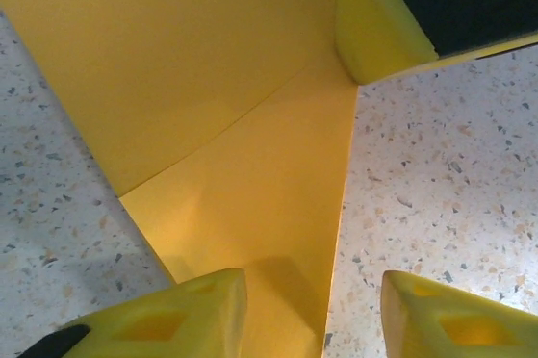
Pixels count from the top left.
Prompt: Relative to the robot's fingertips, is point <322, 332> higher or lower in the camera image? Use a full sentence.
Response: Point <322, 332> is lower in the camera image.

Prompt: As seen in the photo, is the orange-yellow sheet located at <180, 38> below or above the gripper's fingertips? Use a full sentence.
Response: In the photo, the orange-yellow sheet located at <180, 38> is above the gripper's fingertips.

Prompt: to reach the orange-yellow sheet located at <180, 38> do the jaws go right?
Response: nope

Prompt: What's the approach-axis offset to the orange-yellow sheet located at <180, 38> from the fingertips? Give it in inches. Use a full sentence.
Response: The gripper's remaining advance to be level with the orange-yellow sheet located at <180, 38> is 3.0 inches.

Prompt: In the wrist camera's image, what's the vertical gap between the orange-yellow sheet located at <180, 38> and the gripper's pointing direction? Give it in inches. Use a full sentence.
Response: Seen from the wrist camera, the orange-yellow sheet located at <180, 38> sits off the gripper axis vertically, at 1.9 inches up.

